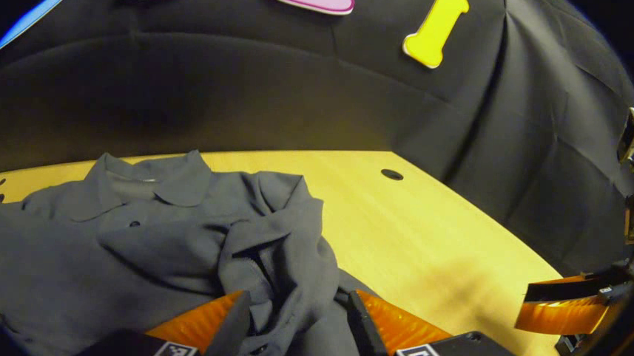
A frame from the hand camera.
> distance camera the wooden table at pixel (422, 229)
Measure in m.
0.362 meters
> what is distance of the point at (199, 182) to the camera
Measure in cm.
31.5 centimeters
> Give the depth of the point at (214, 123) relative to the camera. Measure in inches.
14.6 inches
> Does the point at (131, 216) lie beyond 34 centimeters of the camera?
nope
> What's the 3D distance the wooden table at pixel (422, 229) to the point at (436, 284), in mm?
127 millimeters
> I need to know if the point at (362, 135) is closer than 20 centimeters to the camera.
nope
